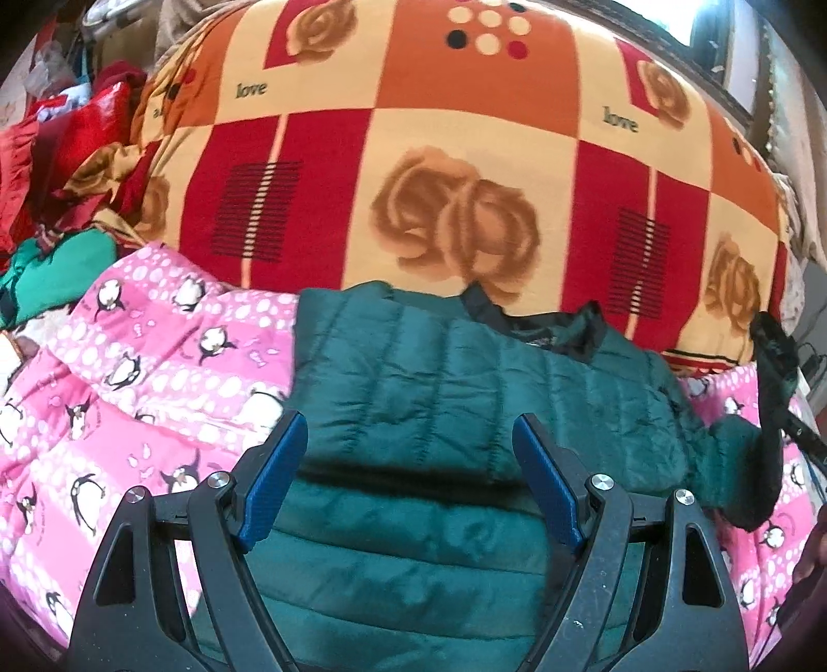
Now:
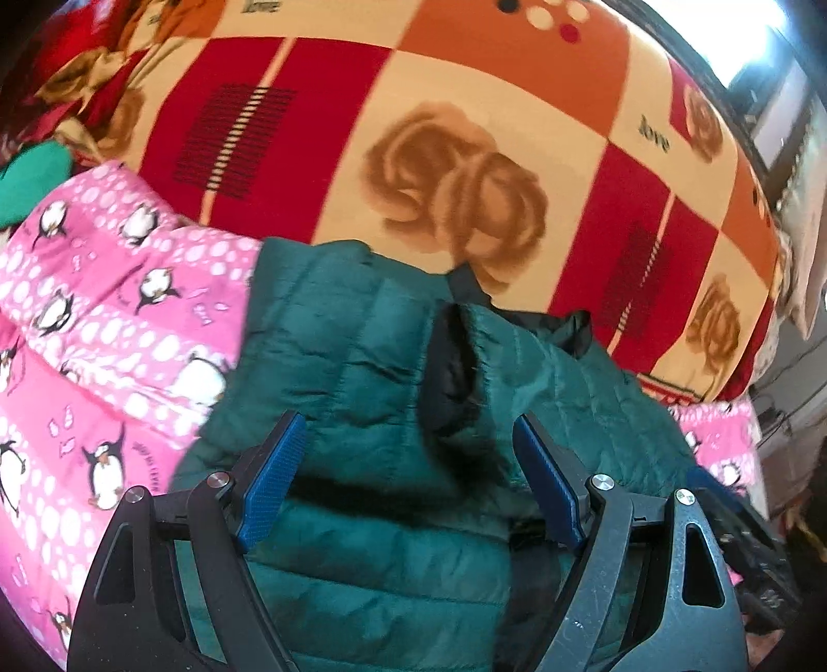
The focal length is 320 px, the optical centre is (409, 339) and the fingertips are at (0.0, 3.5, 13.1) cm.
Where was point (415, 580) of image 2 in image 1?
[451, 550]
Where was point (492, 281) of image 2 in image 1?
[502, 294]
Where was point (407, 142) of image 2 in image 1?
[403, 188]
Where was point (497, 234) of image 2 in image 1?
[498, 251]
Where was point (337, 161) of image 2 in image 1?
[349, 216]
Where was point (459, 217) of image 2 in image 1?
[462, 244]
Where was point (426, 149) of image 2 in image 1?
[420, 190]
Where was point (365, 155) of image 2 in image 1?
[371, 206]
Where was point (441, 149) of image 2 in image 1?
[432, 188]
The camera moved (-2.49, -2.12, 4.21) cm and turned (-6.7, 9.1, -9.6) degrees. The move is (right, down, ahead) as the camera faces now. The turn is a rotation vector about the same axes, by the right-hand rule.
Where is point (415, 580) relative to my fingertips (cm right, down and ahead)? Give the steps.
In image 1: (451, 550)
Lens distortion: too large to triangulate
Depth by eye ≈ 13.9 cm
Right of the camera ≈ 0.3 cm
Down from the camera ≈ 13.2 cm
From the fingertips = (right, down, depth) - fingertips = (0.3, 13.2, 13.9) - (0.0, 3.5, 13.1) = (0.3, 9.7, 0.8) cm
Is that point where the fingertips would close? no
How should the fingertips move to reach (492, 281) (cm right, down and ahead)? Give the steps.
In image 1: (502, 294)
Lens distortion: small
Corrected for the turn = (502, 294) rotated by (6.7, -9.1, 9.6) degrees = (460, 269)
Parallax in x = 460 - 492 = -32 px
Pixels from centre = 460 - 409 = 51 px
Depth = (focal length * move right - pixels from centre * move ahead) / parallax = (320 * (-2.49) - 51 * 4.21) / (-32) = (-796.8 - 214.71) / (-32) = -1011.51 / (-32) = 31.6 cm
Right of the camera ≈ 8.5 cm
Down from the camera ≈ -5.9 cm
From the fingertips = (right, down, depth) - fingertips = (8.5, -5.9, 31.6) - (0.0, 3.5, 13.1) = (8.5, -9.4, 18.5) cm
Is that point where the fingertips would close? no
